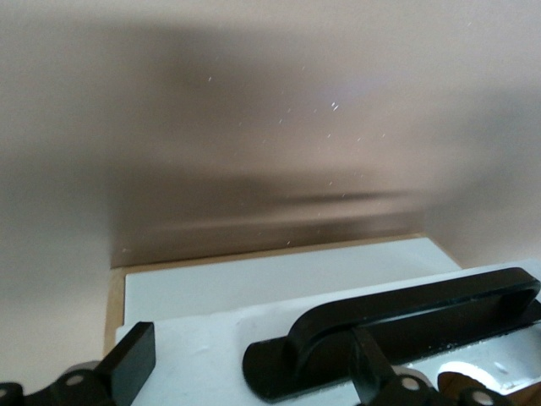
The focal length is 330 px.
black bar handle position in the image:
(x=405, y=308)
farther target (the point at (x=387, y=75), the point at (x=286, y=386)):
The point at (x=387, y=75)
